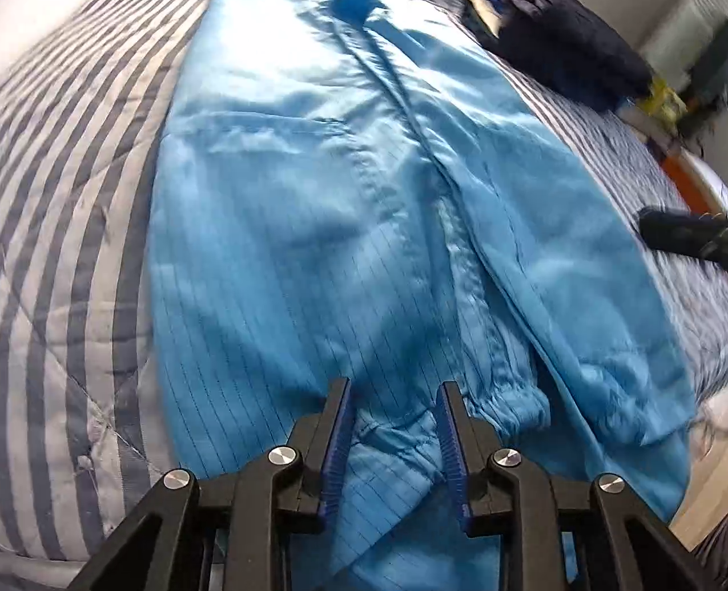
What's the range from the camera to point (438,357)? The camera is 5.2 in from point (438,357).
Give me the depth of point (499,327). Its depth is about 5.6 in.
Estimate the distance from the camera to point (591,45). Roughly 11.7 in.
